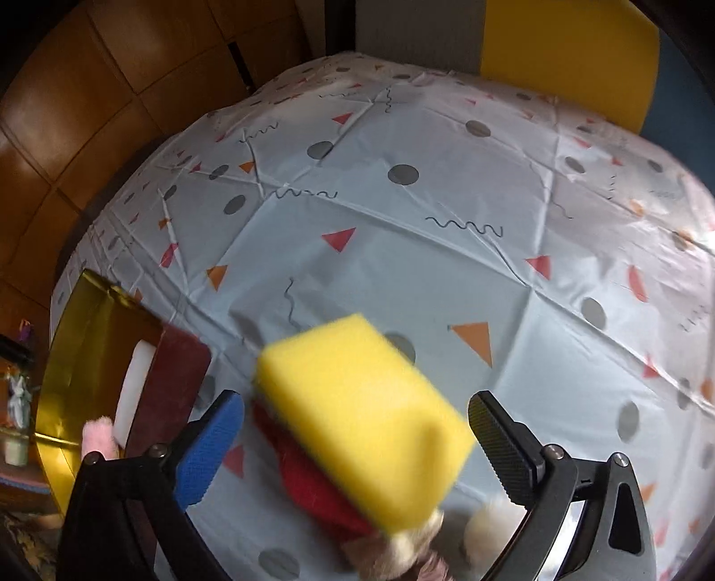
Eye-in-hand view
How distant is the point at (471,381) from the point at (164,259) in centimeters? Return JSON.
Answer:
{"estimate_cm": 31.4}
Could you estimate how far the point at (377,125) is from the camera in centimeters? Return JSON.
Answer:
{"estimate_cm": 26.1}
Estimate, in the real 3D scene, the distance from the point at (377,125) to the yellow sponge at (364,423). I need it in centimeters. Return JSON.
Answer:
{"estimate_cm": 30.1}
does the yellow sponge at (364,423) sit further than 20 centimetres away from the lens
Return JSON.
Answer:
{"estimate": false}
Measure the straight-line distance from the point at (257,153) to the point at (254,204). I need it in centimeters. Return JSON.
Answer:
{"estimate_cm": 10.6}
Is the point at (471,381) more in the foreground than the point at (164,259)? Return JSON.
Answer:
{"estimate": true}
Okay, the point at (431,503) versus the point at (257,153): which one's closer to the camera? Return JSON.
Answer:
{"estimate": "point at (431,503)"}
